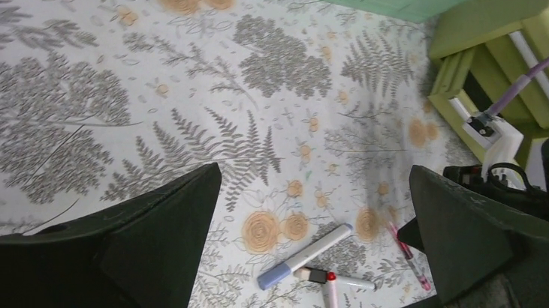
- Side offset from my fingertips to the marker at (276, 274)?
- Left by 0.038 m
- What depth would a depth sensor at the camera report for the marker at (276, 274)?
- Approximately 0.305 m
